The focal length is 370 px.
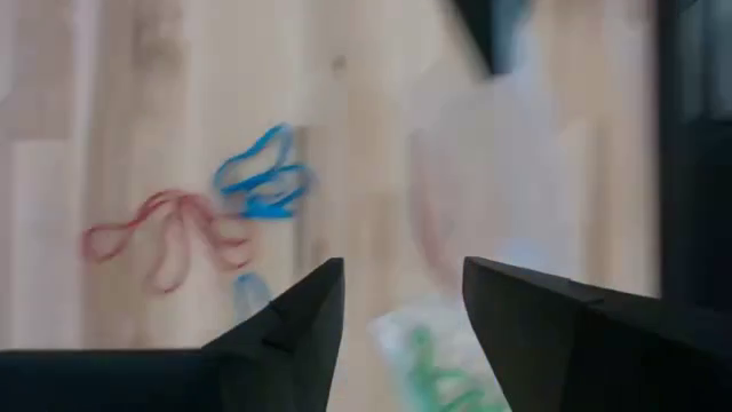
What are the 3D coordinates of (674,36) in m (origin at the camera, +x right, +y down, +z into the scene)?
(0.303, -0.170, 0.362)

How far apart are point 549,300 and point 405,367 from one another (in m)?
0.283

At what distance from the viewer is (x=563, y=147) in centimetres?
35.9

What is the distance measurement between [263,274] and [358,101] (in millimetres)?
172

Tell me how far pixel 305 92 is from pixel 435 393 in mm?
293

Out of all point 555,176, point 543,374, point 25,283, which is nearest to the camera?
point 543,374

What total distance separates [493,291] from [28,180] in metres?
0.366

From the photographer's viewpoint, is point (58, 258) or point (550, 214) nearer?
point (58, 258)

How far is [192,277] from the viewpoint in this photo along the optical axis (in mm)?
307

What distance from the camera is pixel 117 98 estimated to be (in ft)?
0.992

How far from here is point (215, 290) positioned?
30.9 cm

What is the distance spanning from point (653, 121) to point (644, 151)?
0.033 metres

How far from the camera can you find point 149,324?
30.1 cm

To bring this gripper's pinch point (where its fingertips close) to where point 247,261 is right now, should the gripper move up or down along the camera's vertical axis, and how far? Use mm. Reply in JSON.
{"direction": "down", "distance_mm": 26}

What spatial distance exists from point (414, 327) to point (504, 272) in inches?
10.15

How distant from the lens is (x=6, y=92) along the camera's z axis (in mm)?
291

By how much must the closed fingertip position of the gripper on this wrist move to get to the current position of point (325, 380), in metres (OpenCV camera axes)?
(-0.020, 0.020, -0.026)

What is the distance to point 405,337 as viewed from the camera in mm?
331

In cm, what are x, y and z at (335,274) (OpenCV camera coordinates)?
(-0.8, 1.6, 9.1)

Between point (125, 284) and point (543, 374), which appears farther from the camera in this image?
point (125, 284)

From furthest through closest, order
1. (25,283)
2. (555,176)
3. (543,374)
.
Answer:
(555,176), (25,283), (543,374)

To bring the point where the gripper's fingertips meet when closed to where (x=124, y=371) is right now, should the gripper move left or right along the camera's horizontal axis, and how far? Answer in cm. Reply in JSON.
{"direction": "left", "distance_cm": 3.4}

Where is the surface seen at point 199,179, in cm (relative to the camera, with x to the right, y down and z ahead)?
(-14.1, -2.5, 31.0)

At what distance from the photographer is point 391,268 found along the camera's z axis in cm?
33.1

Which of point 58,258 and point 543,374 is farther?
point 58,258

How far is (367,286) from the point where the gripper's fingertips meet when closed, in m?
0.225

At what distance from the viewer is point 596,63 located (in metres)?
0.366
